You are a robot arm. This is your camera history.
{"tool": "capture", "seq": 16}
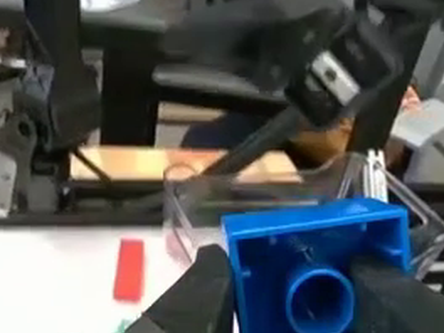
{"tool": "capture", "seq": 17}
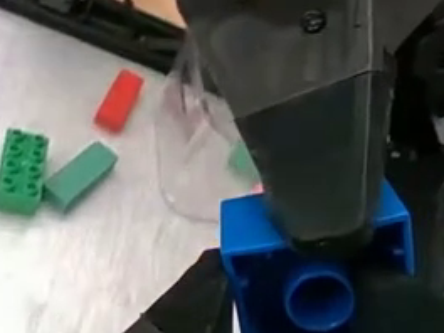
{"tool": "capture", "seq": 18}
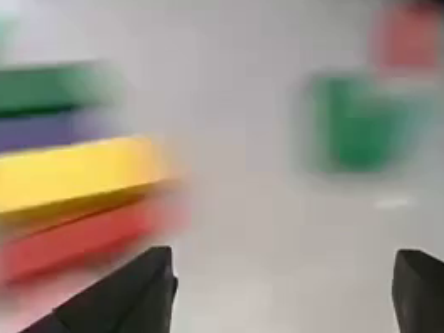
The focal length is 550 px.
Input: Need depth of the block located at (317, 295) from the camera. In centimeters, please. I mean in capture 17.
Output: Seen from the camera, the block located at (317, 295) lies at a depth of 10.1 centimeters.
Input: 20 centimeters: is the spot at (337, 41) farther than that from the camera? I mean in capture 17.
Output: no
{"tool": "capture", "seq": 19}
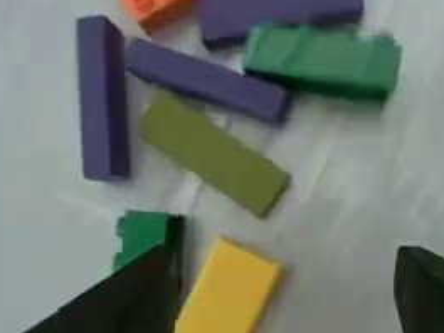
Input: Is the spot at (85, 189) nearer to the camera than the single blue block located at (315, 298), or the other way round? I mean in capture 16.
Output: Measured from the camera, the closer of the single blue block located at (315, 298) and the spot at (85, 189) is the single blue block located at (315, 298).
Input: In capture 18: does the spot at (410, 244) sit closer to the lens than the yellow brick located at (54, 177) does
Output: no
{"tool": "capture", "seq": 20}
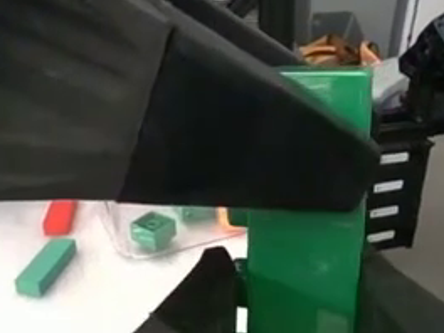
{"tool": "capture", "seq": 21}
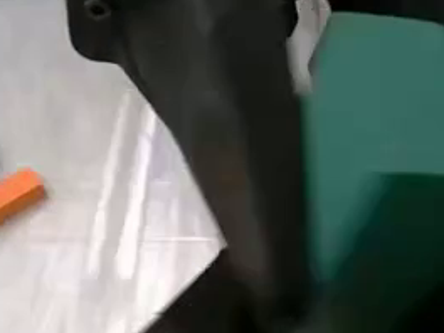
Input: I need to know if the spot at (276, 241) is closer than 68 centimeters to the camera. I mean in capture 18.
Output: yes
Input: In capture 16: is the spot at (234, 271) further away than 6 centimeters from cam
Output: yes
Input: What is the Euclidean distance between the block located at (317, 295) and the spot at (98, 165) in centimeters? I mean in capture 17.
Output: The 3D distance between the block located at (317, 295) and the spot at (98, 165) comes to 36.5 centimeters.
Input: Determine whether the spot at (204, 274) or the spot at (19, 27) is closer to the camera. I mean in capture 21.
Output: Looking at the spot at (204, 274) and the spot at (19, 27), what sits nearer the lens is the spot at (204, 274).
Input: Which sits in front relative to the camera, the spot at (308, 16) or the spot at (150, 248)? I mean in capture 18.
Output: Of the spot at (308, 16) and the spot at (150, 248), the shallower in depth is the spot at (150, 248).
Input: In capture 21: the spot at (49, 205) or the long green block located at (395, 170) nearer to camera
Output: The spot at (49, 205) and the long green block located at (395, 170) differ in depth, and the closer of them is the long green block located at (395, 170).
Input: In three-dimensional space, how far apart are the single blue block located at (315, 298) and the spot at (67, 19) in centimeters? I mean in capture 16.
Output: distance from the single blue block located at (315, 298) to the spot at (67, 19) is roughly 45.9 centimeters
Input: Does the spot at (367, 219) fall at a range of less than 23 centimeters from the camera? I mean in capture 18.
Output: no
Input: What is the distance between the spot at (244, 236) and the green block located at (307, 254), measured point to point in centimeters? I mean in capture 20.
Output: Taking depth into account, the spot at (244, 236) and the green block located at (307, 254) are 46.5 centimeters apart.
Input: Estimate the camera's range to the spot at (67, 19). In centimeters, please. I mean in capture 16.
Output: The spot at (67, 19) has a depth from the camera of 50.1 centimeters.
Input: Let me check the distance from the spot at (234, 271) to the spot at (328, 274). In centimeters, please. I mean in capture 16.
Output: Straight-line distance, the spot at (234, 271) to the spot at (328, 274): 1.7 centimeters.
